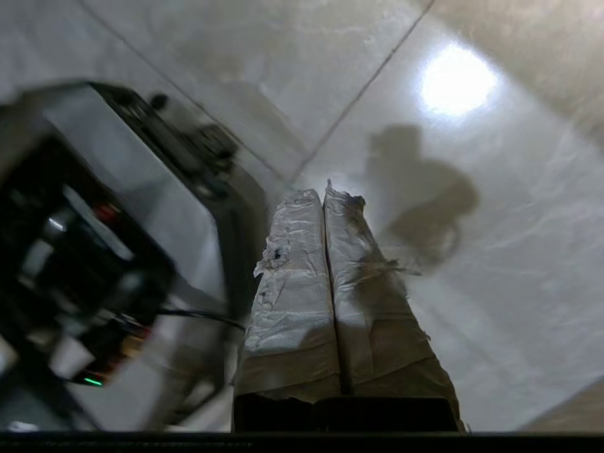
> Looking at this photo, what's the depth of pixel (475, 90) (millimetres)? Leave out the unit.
582
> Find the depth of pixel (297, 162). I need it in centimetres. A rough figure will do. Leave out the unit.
69
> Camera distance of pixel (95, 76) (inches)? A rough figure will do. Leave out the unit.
30
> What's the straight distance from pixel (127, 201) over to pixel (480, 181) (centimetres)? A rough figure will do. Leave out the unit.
50
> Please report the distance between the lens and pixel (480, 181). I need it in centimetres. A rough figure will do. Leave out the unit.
61
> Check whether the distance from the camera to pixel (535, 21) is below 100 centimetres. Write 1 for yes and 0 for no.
1
